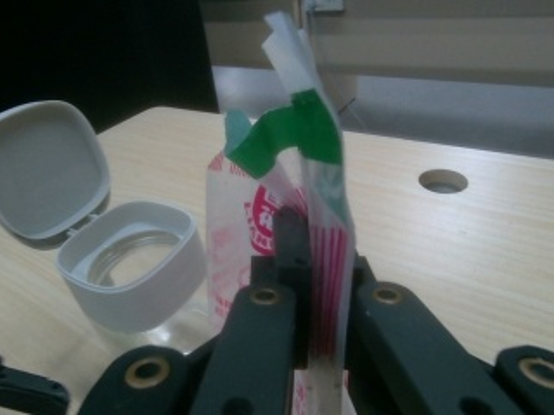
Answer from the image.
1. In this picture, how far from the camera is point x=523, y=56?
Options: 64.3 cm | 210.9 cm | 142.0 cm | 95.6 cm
142.0 cm
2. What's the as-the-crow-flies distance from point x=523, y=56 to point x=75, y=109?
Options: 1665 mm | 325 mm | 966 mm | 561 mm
1665 mm
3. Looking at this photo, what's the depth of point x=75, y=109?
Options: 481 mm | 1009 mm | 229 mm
229 mm
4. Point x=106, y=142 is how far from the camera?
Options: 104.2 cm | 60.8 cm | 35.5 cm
60.8 cm
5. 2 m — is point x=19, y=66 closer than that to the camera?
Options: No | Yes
Yes
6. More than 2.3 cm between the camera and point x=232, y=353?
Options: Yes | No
Yes
